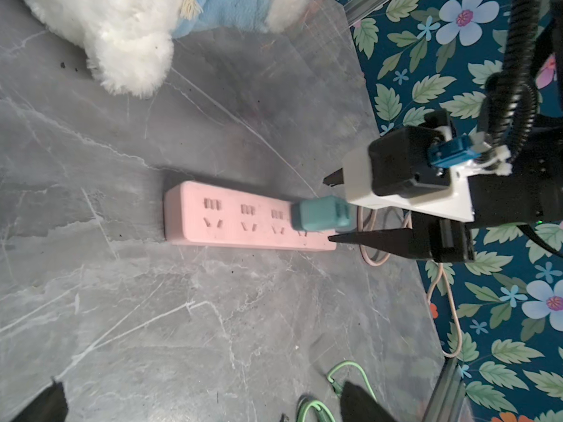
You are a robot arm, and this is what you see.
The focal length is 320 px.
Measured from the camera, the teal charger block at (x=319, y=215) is 12.7 in away.
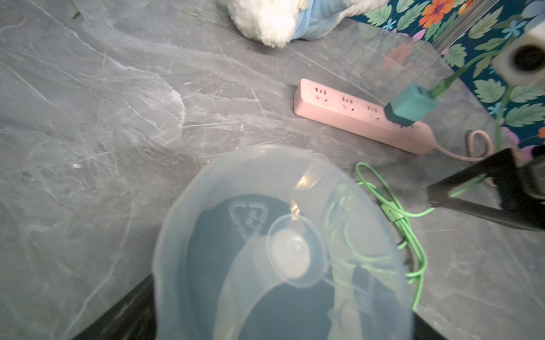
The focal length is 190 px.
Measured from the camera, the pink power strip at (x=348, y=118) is 10.4 in away.
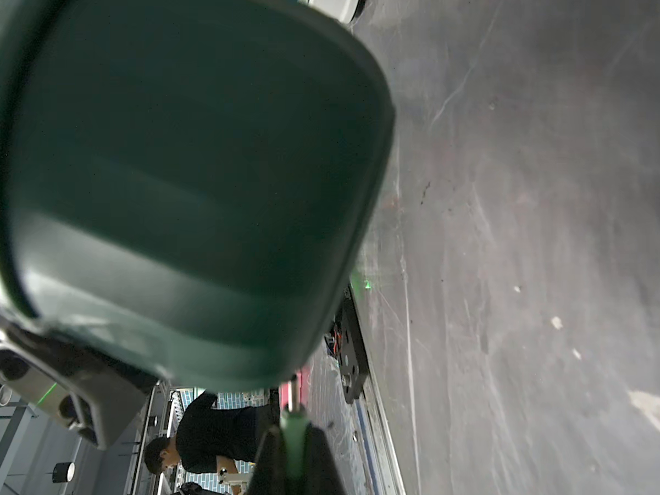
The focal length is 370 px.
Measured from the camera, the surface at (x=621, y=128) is 4.7 in away.
